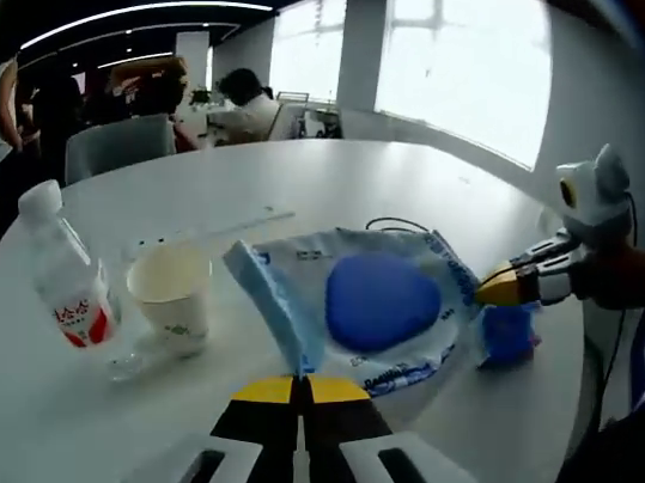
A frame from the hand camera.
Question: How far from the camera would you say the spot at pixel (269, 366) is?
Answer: 202 millimetres.

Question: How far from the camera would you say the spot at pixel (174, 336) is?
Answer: 176 millimetres.

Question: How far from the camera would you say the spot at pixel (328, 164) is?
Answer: 653 millimetres.

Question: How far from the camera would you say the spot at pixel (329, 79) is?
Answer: 2919 millimetres.

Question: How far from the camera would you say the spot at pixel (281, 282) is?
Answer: 149 millimetres.

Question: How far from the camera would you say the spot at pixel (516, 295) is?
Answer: 164 millimetres.

